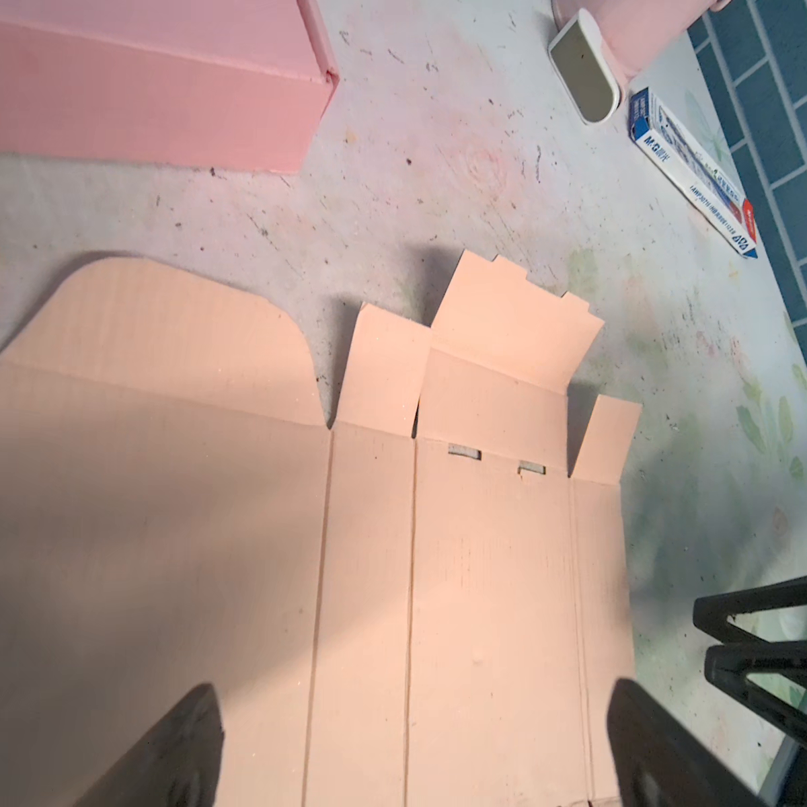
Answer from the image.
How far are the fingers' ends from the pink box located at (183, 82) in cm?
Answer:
17.5 centimetres
